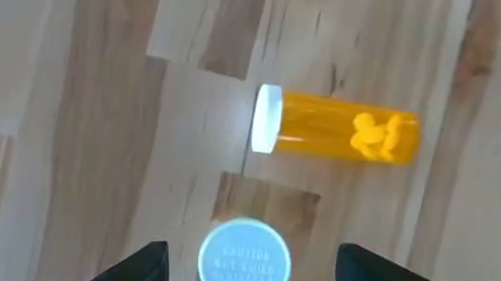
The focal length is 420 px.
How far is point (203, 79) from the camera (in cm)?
17.7
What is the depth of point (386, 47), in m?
0.181
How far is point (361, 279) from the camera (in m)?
0.092
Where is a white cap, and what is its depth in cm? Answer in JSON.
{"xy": [266, 124], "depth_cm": 16.6}
